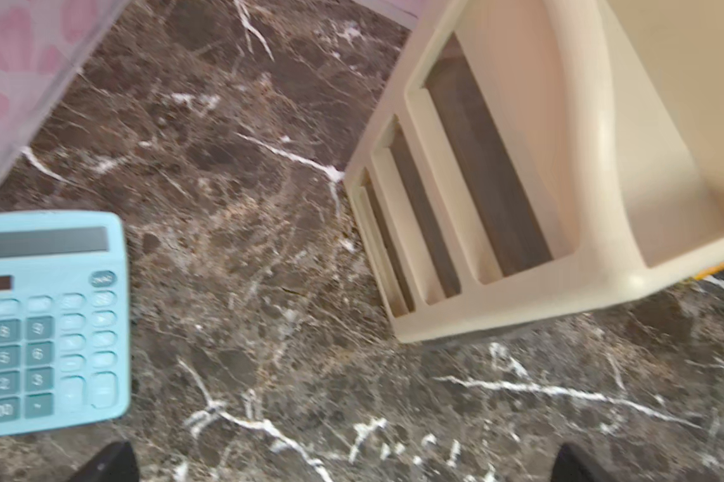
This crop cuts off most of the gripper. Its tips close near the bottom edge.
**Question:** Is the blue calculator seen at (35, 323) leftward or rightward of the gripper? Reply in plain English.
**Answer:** Relative to the gripper, the blue calculator seen at (35, 323) is on the left.

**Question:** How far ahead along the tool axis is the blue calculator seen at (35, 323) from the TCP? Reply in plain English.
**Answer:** Looking down the gripper's axis, the fingertips are behind the blue calculator seen at (35, 323) by 18.5 centimetres.

